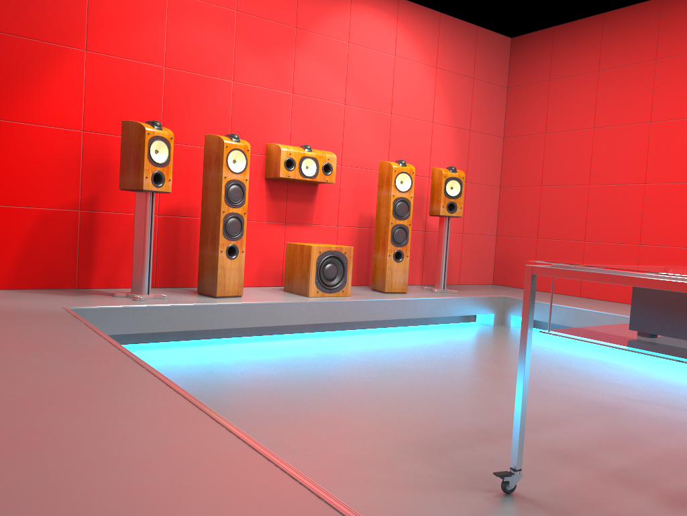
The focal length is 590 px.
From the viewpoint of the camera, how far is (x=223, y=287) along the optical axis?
379 centimetres

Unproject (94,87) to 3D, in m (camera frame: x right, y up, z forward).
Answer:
(-1.58, 1.08, 3.77)

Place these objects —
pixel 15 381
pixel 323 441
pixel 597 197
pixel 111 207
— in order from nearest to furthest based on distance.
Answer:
pixel 15 381 < pixel 323 441 < pixel 111 207 < pixel 597 197

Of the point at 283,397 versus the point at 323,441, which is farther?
the point at 283,397

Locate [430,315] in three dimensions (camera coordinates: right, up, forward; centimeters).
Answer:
(66, -44, 455)

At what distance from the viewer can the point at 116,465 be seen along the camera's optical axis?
3.90 feet

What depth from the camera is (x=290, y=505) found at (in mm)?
1067

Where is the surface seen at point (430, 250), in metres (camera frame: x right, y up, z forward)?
(0.82, 0.07, 5.59)

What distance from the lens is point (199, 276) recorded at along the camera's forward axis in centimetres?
389

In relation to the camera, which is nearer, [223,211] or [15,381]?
[15,381]

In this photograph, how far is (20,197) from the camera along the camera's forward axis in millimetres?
3576

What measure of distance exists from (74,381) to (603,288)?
180 inches

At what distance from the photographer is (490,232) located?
19.9 feet

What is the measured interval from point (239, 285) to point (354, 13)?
252cm

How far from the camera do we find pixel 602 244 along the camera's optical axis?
5.17m

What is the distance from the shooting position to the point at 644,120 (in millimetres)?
4889

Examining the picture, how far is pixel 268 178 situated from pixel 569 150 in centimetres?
283

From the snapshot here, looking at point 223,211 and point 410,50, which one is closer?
point 223,211

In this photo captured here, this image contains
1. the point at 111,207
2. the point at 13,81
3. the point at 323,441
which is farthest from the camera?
the point at 111,207

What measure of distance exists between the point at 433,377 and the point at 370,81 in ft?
9.43

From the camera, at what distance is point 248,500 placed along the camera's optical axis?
108 cm

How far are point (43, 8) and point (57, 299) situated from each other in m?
1.76

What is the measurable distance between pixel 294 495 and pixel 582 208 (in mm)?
4855
